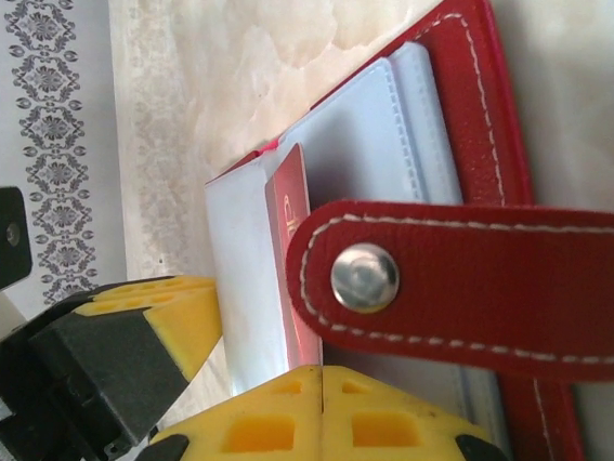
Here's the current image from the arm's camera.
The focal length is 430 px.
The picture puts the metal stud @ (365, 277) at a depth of 0.057 meters.
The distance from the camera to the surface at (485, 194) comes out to 0.070 meters.
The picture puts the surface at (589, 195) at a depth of 0.062 meters.
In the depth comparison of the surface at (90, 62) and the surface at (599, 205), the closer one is the surface at (599, 205).
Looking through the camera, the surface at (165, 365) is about 0.174 meters away.
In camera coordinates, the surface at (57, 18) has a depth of 0.522 meters.
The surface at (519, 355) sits 0.053 meters from the camera.
